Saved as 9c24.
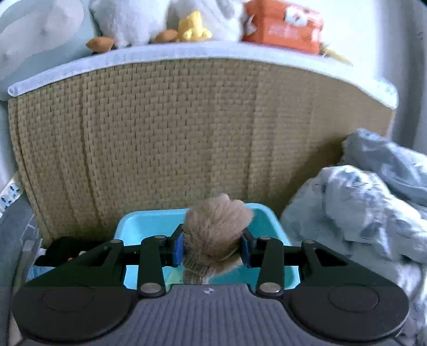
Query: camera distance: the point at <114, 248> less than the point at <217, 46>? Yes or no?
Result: Yes
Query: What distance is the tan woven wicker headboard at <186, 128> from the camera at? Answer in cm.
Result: Close to 37.8 cm.
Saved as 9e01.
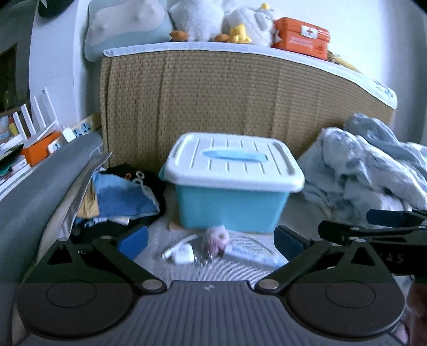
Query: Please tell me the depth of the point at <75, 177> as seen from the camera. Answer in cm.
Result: The point at <75, 177> sits about 39.7 cm away.
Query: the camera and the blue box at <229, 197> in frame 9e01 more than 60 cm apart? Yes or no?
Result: No
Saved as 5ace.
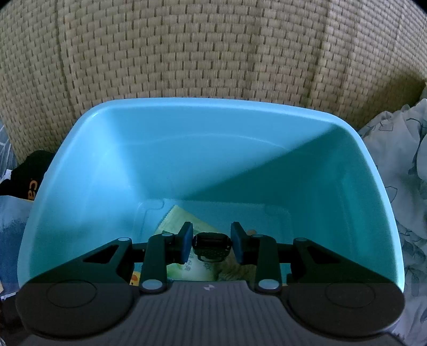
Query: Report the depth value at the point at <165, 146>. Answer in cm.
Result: 19.1 cm, roughly.
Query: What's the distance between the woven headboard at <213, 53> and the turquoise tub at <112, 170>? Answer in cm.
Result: Somewhere around 17.6 cm.
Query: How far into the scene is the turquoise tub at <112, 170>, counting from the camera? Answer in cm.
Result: The turquoise tub at <112, 170> sits about 19.1 cm away.
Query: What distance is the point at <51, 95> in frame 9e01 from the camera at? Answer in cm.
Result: About 48.5 cm from the camera.
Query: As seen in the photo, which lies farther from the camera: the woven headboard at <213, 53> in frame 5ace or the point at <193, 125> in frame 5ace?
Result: The woven headboard at <213, 53> in frame 5ace is further.
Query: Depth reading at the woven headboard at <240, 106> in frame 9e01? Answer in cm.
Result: The depth is 55.0 cm.
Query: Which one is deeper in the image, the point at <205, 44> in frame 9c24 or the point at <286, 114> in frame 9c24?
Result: The more distant is the point at <286, 114> in frame 9c24.
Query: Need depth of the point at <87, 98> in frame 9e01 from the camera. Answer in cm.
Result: I'd estimate 58.1 cm.
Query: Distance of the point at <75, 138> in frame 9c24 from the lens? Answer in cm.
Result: About 32.3 cm from the camera.
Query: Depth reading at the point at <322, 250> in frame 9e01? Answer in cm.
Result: It's roughly 7.9 cm from the lens.
